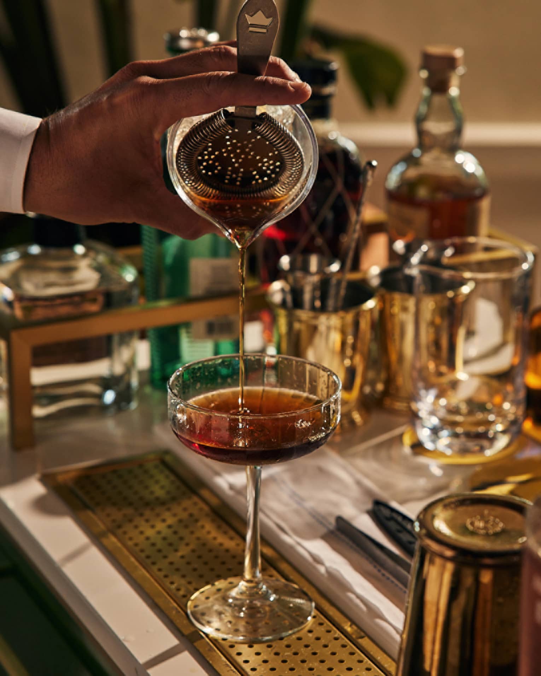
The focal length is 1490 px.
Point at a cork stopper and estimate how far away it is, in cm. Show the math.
Location: (441, 57)
Edges: (420, 58), (463, 57)
Size in pixels = sqrt((463 - 420)**2 + (58 - 57)**2) = 43 px
Physical size ~ 3.4 cm
Distance from the camera = focal length * physical size / size in pixels = 1490 * 3.4 / 43 = 117.8 cm
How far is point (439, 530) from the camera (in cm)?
77.3
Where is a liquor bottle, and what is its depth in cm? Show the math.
Location: (187, 269)
Edges: (187, 28), (187, 361)
Size in pixels = 361 - 28 = 333 px
Physical size ~ 26.5 cm
Distance from the camera = focal length * physical size / size in pixels = 1490 * 26.5 / 333 = 118.6 cm
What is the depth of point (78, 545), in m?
0.986
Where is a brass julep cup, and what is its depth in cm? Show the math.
Location: (331, 338)
Edges: (283, 280), (366, 417)
Size in pixels = sqrt((366 - 283)**2 + (417 - 280)**2) = 160 px
Physical size ~ 11.9 cm
Distance from the camera = focal length * physical size / size in pixels = 1490 * 11.9 / 160 = 110.8 cm
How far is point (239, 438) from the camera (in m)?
0.858
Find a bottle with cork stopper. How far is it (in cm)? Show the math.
Location: (438, 164)
Edges: (432, 237), (444, 46)
Size in pixels = sqrt((444 - 432)**2 + (237 - 46)**2) = 191 px
Physical size ~ 15.8 cm
Distance from the camera = focal length * physical size / size in pixels = 1490 * 15.8 / 191 = 123.3 cm
